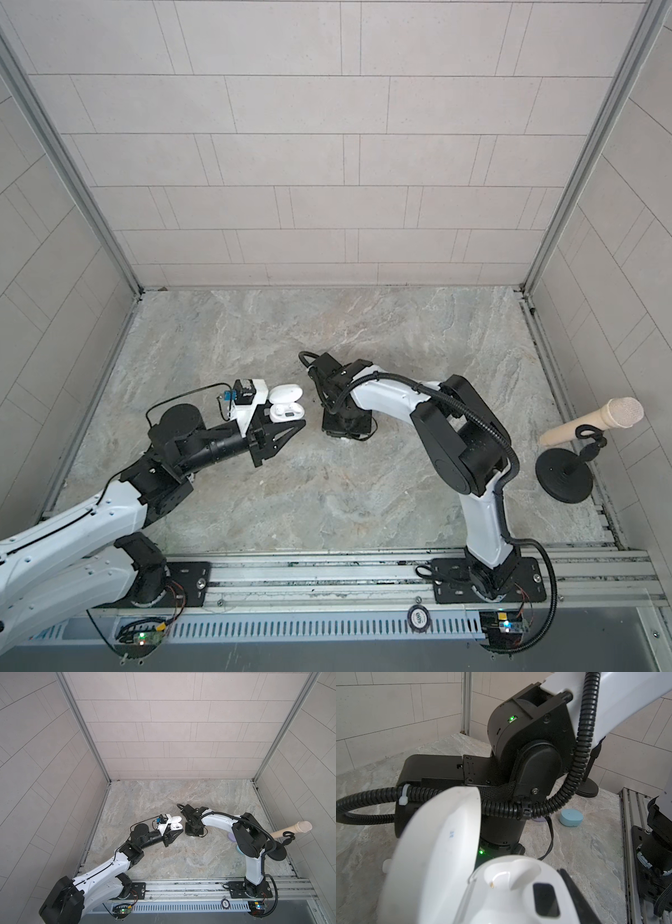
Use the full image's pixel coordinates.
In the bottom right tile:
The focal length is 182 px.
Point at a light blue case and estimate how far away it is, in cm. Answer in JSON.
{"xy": [571, 817], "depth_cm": 46.3}
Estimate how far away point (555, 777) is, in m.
0.14
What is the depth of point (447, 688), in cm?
72.7
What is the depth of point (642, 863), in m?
0.40
